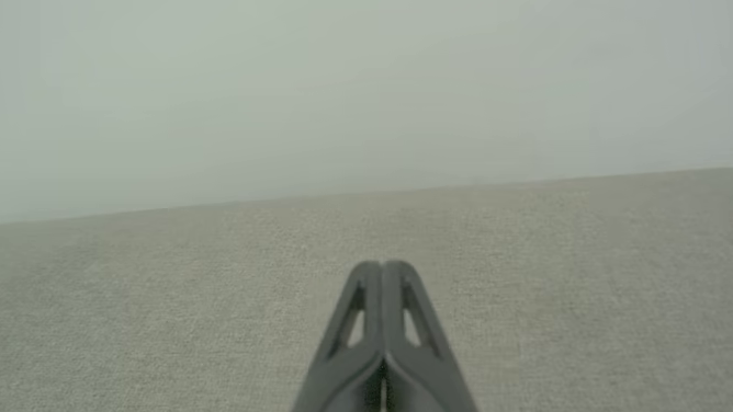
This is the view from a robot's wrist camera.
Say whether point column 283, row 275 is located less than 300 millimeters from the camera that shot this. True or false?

false

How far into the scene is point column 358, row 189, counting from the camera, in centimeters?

Approximately 74 centimeters.

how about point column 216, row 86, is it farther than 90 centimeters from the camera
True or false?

false

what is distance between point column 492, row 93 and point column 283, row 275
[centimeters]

roughly 38 centimeters

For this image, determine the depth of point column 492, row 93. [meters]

Around 0.65 meters.

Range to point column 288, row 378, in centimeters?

I'd say 30 centimeters.

